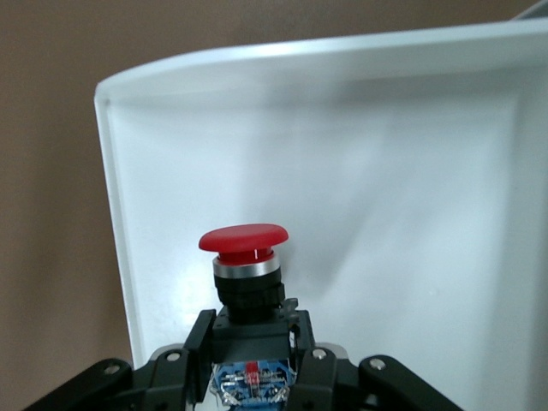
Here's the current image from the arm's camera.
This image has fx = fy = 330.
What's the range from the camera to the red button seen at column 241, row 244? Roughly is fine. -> 14 centimetres from the camera.
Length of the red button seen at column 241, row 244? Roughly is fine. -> That's around 4 centimetres.
